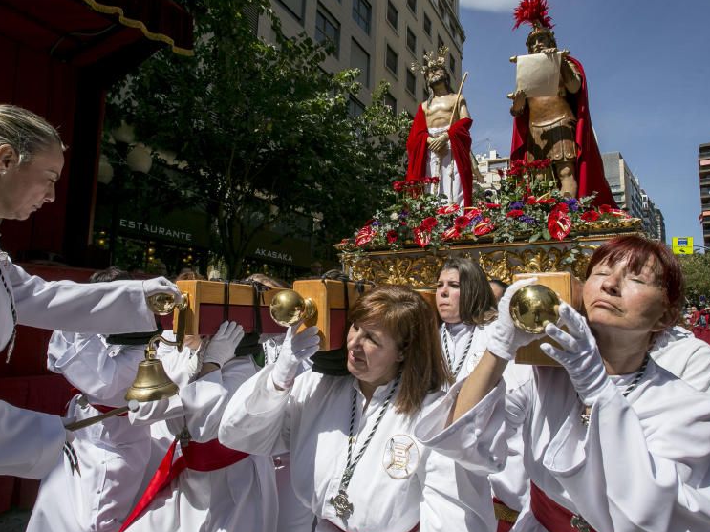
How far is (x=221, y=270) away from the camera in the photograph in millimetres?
12171

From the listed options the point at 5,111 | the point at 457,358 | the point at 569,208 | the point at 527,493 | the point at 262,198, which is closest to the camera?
the point at 5,111

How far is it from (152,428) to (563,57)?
227 inches

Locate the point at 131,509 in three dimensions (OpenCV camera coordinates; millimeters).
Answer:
(-1334, 1454, 2962)

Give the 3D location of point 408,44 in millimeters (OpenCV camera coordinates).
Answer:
(3272, -13574, 31120)

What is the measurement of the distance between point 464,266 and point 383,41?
26.9 meters

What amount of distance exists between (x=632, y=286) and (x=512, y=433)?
2.37 ft

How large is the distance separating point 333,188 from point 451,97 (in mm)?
4286

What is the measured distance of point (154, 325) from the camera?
7.50 ft

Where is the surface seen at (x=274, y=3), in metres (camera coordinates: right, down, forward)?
(-3.04, -9.94, 19.13)

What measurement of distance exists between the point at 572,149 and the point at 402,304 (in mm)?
4486

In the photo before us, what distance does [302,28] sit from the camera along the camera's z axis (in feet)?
68.5

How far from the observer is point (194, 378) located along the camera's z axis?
2.66 meters

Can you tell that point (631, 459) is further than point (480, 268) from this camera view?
No

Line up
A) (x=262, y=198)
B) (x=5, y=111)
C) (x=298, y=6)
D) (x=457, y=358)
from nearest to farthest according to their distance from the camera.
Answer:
(x=5, y=111), (x=457, y=358), (x=262, y=198), (x=298, y=6)

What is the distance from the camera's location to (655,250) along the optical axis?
1691 millimetres

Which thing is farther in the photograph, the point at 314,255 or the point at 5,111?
the point at 314,255

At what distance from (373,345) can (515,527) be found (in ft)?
2.96

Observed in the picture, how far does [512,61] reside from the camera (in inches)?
220

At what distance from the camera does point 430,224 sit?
16.0 ft

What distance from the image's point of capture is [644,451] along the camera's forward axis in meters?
1.35

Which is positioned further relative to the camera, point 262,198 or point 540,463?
point 262,198

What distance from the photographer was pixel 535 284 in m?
1.39
